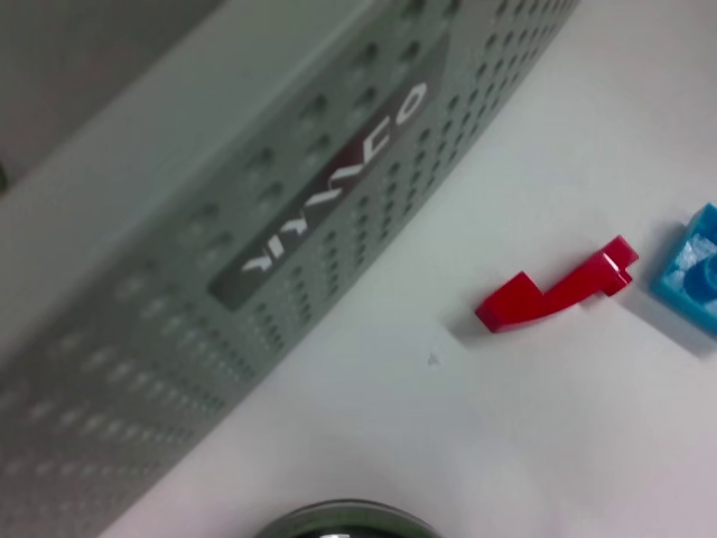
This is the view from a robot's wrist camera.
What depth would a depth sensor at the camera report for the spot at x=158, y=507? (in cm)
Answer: 19.8 centimetres
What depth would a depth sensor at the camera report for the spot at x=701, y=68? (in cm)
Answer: 24.1 centimetres
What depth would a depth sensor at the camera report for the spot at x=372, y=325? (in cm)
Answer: 21.4 centimetres
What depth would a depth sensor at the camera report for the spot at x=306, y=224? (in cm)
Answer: 12.0 centimetres
